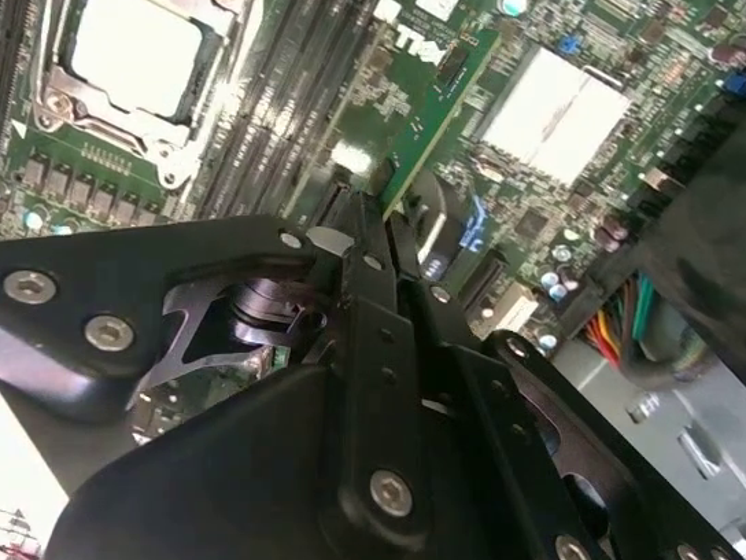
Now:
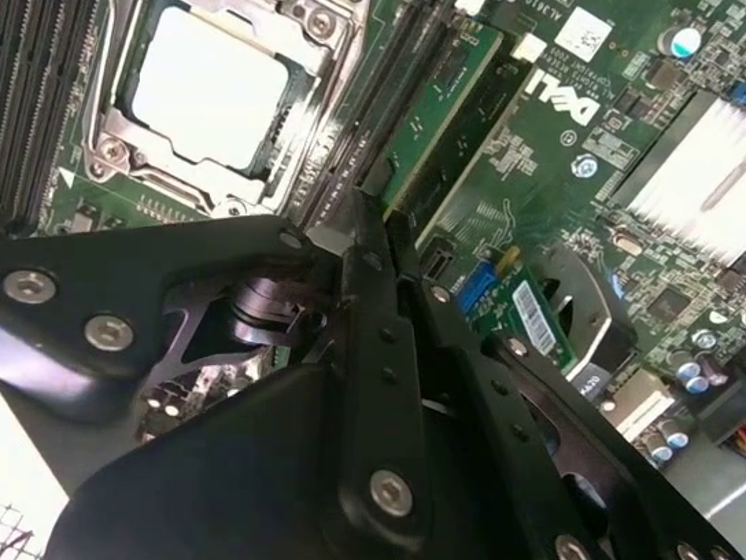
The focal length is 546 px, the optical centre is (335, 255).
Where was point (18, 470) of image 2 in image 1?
on the gripper
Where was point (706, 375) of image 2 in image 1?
[563, 282]
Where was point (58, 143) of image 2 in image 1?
[9, 98]
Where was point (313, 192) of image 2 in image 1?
[230, 136]
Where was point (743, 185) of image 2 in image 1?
[570, 119]
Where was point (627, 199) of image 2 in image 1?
[484, 134]
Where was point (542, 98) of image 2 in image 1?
[411, 51]
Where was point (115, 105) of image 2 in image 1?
[58, 63]
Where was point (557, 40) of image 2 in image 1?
[418, 3]
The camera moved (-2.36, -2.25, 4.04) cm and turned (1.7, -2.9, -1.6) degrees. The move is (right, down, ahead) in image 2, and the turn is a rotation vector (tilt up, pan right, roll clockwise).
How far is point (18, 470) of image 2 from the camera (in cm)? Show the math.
In image 1: it moves with the camera, so can't triangulate
Estimated depth ≈ 7.0 cm
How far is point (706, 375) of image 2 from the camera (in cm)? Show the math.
In image 1: (563, 282)
Lens distortion: small
With the camera's turn undone = (563, 282) rotated by (-1.7, 2.9, 1.6) degrees = (596, 306)
Shift in x = 596 − 706 = -110 px
Pixels from centre = 596 − 335 = 261 px
Depth = (focal length × move right − pixels from centre × move ahead) / shift = (546 × (-2.36) − 261 × 4.04) / (-110) = (-1288.56 − 1054.44) / (-110) = -2343 / (-110) = 21.3 cm
